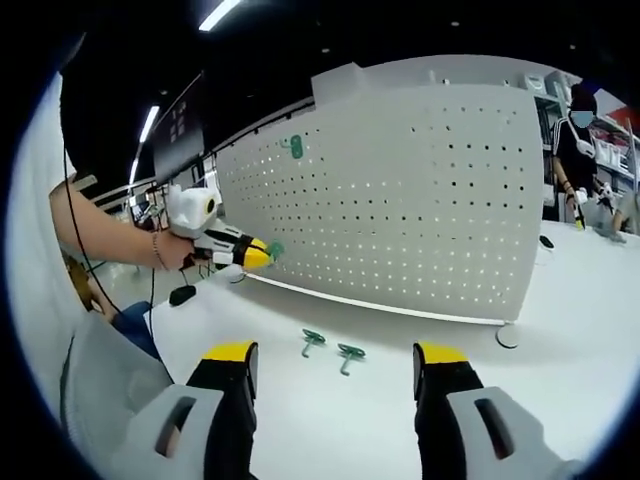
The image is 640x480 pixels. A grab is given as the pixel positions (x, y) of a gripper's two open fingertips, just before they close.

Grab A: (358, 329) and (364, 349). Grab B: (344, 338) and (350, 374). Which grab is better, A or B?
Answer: B

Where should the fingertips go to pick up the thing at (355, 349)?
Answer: [[351, 344], [353, 367]]

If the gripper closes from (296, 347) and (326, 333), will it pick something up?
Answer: Yes

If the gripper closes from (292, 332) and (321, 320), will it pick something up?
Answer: No

